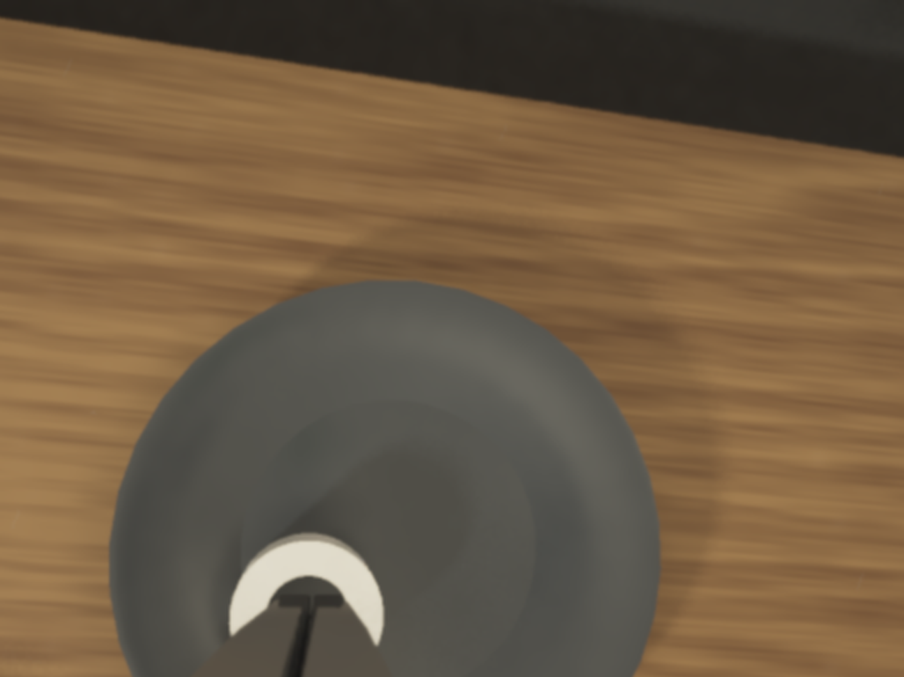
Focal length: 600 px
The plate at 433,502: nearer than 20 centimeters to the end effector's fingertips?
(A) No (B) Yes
(B) Yes
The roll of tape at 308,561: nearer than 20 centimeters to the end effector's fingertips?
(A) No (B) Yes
(B) Yes
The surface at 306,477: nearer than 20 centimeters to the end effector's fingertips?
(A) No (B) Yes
(B) Yes
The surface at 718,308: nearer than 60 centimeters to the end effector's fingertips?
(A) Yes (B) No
(A) Yes
